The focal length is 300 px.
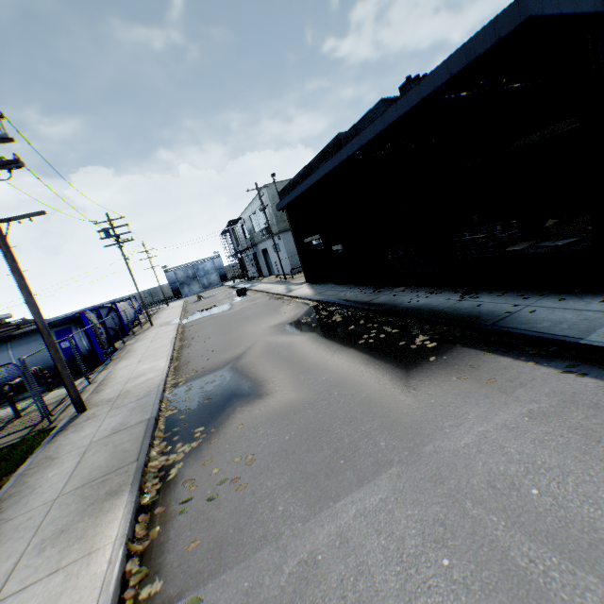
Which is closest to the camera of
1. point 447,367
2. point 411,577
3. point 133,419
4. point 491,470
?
point 411,577

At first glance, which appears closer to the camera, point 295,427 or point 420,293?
point 295,427

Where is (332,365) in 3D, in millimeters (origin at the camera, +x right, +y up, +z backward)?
(794, -1650, -7820)

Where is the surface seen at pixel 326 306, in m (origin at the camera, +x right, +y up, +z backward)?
(1.18, -0.21, -14.76)

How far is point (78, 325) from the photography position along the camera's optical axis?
52.3 ft

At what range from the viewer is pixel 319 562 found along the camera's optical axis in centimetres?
316

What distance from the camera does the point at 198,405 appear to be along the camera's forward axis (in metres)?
7.89

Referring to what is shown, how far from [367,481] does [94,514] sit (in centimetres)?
417

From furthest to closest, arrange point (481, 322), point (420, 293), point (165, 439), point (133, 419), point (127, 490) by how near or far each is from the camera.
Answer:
point (420, 293) > point (133, 419) > point (481, 322) > point (165, 439) > point (127, 490)

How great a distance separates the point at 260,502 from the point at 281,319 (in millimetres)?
10868

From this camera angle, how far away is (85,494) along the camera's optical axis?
5203 millimetres

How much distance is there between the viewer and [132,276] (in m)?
25.6

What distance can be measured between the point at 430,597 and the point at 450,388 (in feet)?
11.0

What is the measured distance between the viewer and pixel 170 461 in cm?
575

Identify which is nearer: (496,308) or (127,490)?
(127,490)

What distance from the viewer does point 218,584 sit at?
10.6ft

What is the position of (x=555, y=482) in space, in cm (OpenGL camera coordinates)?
(272, -194, -324)

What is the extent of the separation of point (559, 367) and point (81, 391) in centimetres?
1500

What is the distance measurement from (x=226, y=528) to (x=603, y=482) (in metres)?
4.27

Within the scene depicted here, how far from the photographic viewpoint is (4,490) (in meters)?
6.16

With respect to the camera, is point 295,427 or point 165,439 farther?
point 165,439

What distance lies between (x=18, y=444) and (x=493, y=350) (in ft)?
41.4

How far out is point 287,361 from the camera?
903cm
